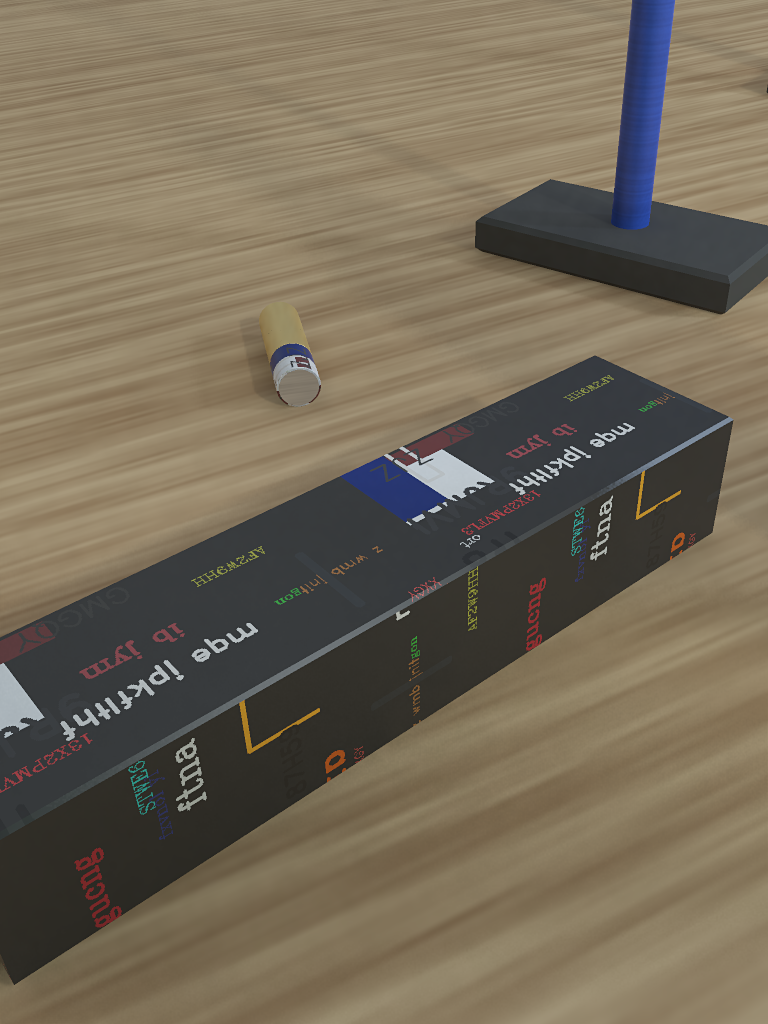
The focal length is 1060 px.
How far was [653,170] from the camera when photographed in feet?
1.316

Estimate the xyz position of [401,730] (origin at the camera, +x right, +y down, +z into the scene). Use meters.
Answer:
(0.004, 0.047, 0.226)

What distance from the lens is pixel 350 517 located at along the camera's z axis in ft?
0.756

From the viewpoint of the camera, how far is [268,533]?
22.7 centimetres

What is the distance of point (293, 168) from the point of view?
1.739ft

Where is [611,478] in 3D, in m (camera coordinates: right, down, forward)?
(0.051, -0.008, 0.239)

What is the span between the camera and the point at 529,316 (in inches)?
15.26

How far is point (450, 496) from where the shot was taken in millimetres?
236

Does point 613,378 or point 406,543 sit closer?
point 406,543

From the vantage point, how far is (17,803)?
0.171 metres

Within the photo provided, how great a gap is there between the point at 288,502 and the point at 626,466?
77 mm

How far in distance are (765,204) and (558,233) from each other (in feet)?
0.392

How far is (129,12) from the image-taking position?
2.799 ft

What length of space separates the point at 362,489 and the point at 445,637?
40 millimetres

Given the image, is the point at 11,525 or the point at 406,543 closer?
the point at 406,543

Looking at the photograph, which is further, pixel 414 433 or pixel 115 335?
pixel 115 335

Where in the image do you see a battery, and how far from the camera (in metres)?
[289,355], 0.339 metres

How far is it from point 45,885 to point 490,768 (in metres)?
0.090
